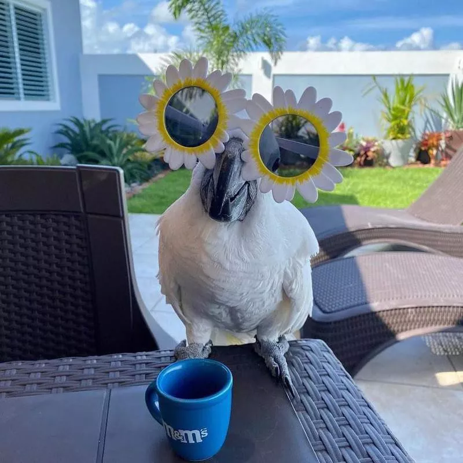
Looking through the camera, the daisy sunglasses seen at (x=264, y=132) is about 0.556 meters away.
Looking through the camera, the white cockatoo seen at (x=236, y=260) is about 0.603 meters away.
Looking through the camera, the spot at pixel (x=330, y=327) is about 0.900 meters away.
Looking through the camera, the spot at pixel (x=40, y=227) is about 0.760 meters away.
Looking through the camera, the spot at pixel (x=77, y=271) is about 0.775 meters away.
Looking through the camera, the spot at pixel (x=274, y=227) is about 0.617 meters away.
